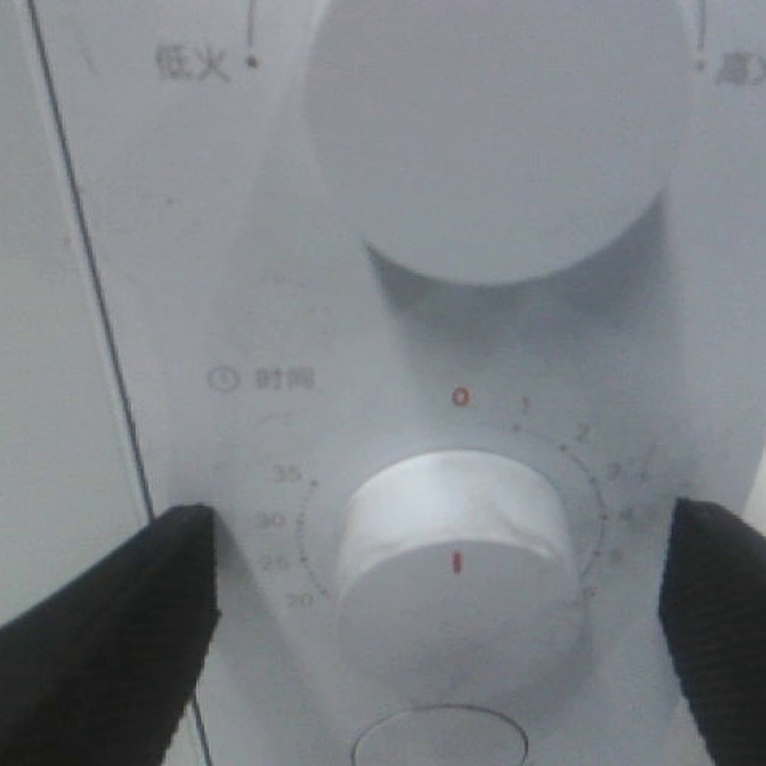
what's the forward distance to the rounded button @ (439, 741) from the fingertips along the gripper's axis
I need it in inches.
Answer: 0.8 inches
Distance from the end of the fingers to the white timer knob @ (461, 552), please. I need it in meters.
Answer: 0.014 meters
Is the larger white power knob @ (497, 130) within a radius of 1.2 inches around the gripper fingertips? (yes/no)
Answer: no
